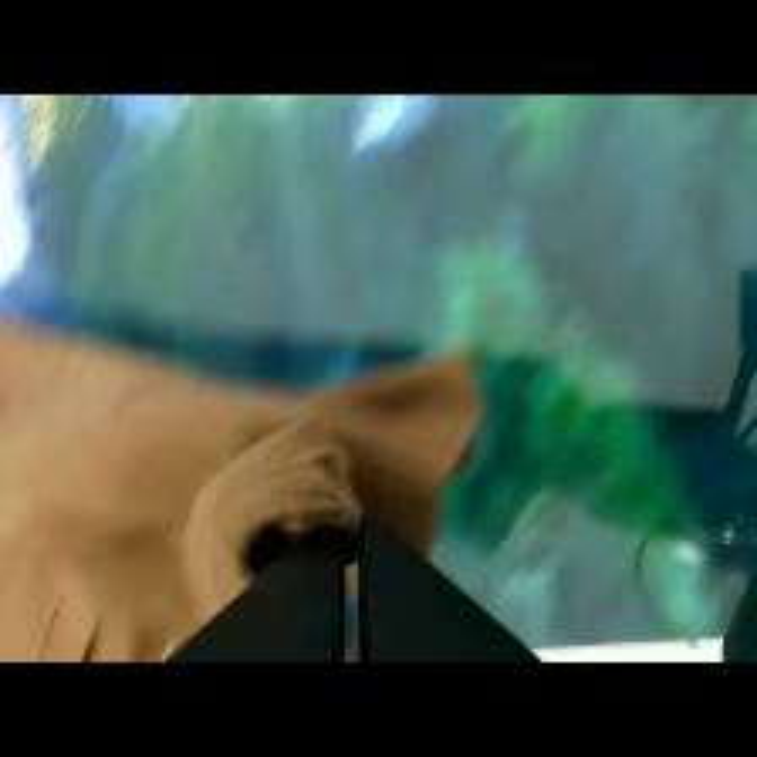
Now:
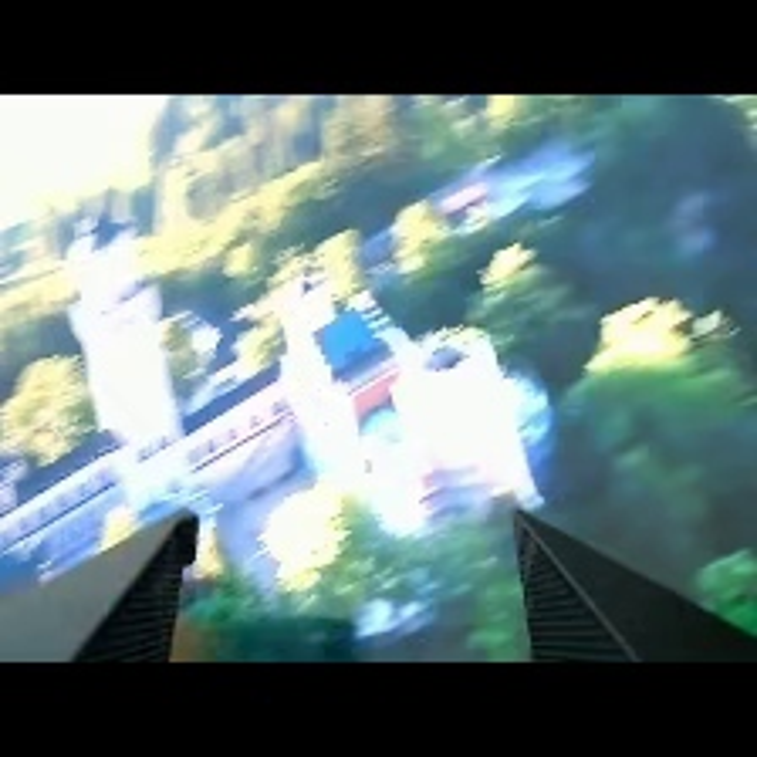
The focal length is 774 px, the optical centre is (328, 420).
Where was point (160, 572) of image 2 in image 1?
on the gripper
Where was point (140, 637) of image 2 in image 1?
on the gripper
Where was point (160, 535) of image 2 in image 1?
on the gripper
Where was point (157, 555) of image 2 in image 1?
on the gripper
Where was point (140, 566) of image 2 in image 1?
on the gripper
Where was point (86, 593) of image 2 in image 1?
on the gripper
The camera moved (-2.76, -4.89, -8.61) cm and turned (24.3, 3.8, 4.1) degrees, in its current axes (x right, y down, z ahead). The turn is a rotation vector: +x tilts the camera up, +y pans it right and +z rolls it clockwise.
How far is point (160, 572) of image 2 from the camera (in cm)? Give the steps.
Match in image 1: it moves with the camera, so can't triangulate
Estimated depth ≈ 15.8 cm
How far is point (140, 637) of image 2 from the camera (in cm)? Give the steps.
Match in image 1: it moves with the camera, so can't triangulate
Estimated depth ≈ 15.0 cm
